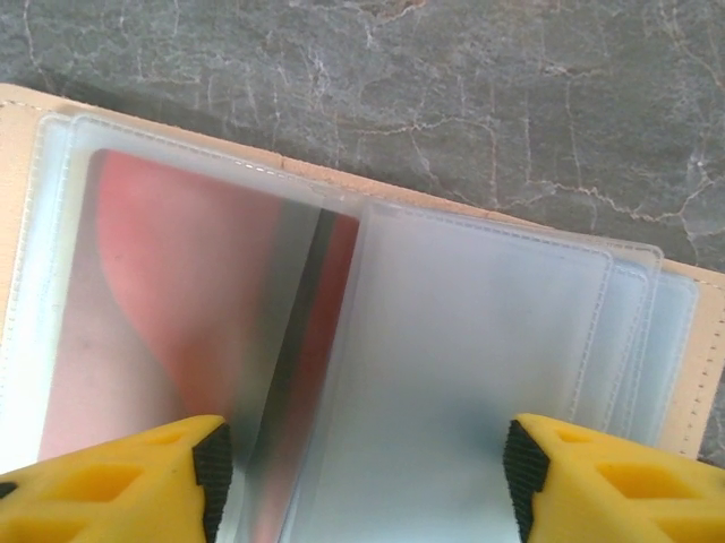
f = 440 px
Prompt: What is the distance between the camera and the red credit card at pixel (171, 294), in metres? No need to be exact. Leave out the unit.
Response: 0.09

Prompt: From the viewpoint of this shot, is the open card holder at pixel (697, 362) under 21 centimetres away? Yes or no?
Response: yes

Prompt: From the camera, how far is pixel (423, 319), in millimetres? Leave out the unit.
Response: 89

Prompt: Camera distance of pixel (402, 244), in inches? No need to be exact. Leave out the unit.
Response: 4

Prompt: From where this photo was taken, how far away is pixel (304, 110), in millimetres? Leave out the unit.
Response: 92

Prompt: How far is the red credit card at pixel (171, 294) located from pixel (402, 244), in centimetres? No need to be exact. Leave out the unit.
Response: 5

